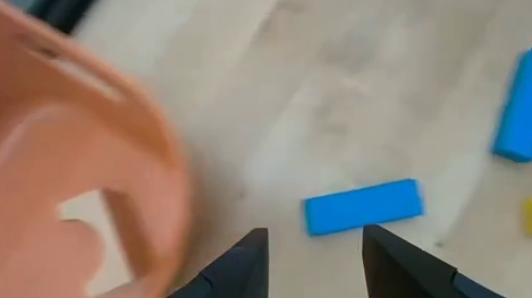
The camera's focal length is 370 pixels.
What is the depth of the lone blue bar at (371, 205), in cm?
23.8
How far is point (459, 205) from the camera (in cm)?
25.1
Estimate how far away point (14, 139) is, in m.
0.253
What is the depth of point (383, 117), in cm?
25.7
